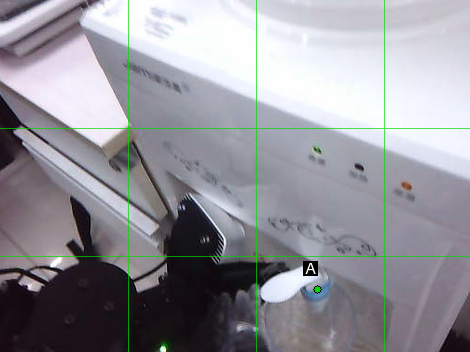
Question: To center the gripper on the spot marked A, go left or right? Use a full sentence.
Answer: Measured against the claw, the spot marked A lies right.

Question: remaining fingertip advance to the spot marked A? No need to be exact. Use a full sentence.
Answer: Measured along the approach axis, the fingertips are short of the spot marked A by 155 millimetres.

